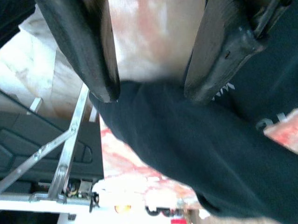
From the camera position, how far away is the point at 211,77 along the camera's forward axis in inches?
2.77

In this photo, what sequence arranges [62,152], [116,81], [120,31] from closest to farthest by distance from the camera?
[116,81] → [120,31] → [62,152]

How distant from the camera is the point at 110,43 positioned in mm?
73

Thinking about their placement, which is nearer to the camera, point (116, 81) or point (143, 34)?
point (116, 81)

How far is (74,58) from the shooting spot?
2.45 inches

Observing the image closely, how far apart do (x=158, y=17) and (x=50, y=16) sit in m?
0.16

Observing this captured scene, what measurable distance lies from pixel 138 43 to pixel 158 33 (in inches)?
1.01

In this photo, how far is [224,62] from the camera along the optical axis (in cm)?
6.2

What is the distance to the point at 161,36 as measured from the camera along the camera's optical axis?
0.676 ft

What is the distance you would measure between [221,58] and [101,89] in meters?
0.05

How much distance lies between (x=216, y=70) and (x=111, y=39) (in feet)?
0.14

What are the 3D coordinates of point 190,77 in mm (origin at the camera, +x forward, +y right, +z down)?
(94, 21, -15)

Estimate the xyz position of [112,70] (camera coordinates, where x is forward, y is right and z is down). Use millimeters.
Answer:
(77, -15, -16)

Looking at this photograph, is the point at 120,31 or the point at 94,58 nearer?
the point at 94,58

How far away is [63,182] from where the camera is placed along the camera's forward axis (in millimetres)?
677

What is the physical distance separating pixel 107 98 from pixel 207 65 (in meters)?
0.05

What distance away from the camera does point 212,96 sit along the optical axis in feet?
0.28

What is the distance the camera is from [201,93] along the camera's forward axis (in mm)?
84

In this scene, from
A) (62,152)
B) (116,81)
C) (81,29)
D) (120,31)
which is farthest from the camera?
(62,152)

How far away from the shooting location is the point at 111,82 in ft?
0.26

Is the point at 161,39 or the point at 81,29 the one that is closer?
the point at 81,29

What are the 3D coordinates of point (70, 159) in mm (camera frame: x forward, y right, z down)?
(721, -303, 194)

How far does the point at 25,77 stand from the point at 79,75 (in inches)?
43.73
